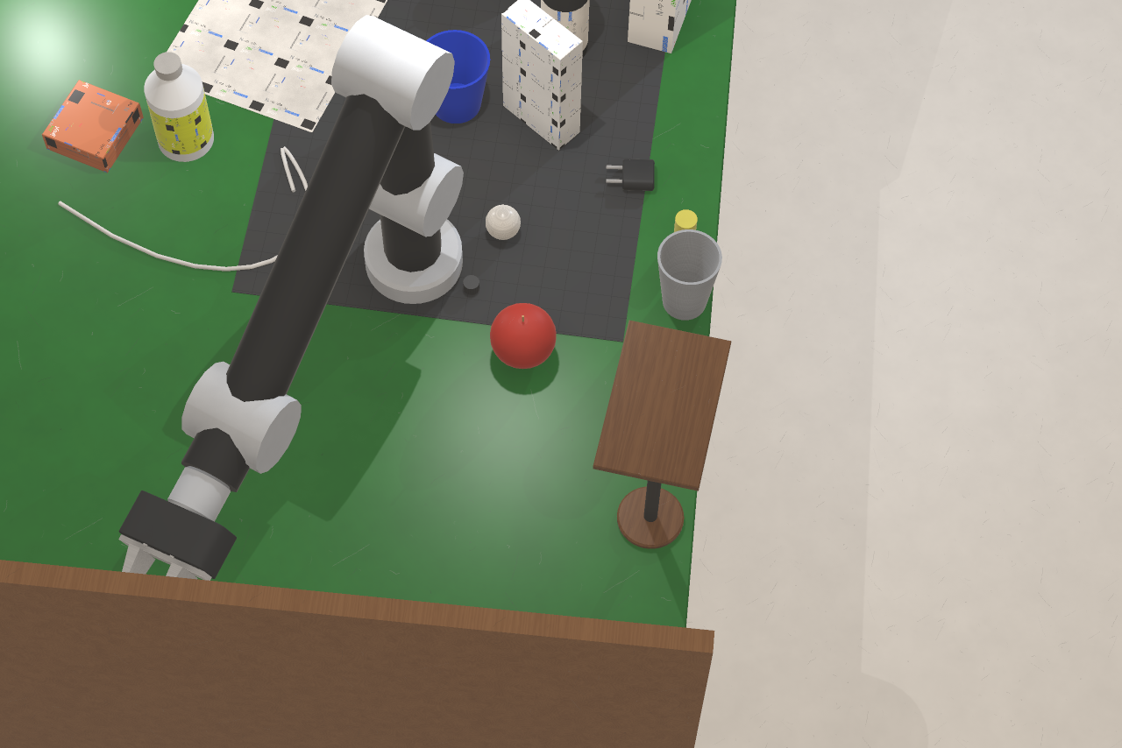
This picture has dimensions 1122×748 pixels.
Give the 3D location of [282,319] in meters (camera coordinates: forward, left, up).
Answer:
(2.199, 0.277, 0.055)

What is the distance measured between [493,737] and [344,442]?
0.455m

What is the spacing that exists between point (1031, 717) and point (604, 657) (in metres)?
1.331

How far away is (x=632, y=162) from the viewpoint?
2545 millimetres

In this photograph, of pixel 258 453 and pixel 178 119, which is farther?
pixel 178 119

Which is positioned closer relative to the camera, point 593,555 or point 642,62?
point 593,555

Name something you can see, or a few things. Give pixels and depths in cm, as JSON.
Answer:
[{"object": "charger", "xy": [635, 174], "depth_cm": 253.7}, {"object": "cap", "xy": [471, 285], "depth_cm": 246.9}]

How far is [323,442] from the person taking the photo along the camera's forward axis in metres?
2.389

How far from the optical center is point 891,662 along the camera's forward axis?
3.049 metres

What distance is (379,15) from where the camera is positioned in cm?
266.1

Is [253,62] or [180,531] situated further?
[253,62]

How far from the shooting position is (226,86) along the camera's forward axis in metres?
2.609

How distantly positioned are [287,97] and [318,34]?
98 mm

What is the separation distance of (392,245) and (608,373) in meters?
0.276

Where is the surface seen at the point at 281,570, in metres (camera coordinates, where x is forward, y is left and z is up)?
(2.318, 0.293, -0.207)

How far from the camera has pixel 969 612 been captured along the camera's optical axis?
308.5 centimetres

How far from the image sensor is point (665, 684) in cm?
189.3

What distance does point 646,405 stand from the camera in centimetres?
211.1
